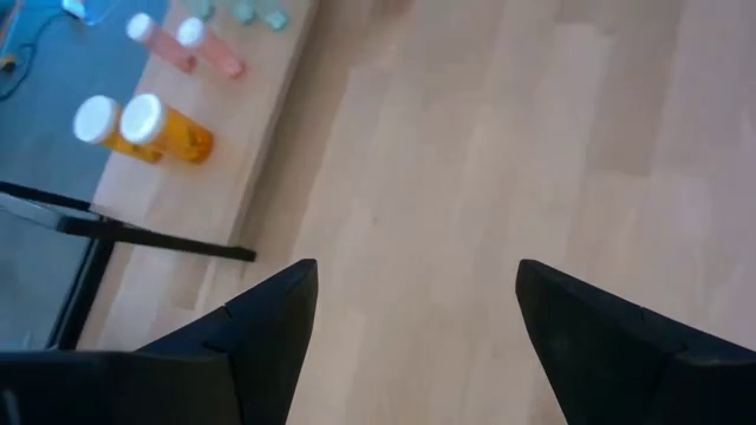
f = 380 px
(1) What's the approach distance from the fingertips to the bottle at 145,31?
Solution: 299 millimetres
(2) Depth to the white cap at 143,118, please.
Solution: 320 millimetres
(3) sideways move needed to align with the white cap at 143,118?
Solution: left 212 millimetres
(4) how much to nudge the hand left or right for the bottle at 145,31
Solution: left 234 millimetres
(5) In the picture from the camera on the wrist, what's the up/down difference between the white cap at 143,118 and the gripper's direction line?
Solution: up 24 millimetres
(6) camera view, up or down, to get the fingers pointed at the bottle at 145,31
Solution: up
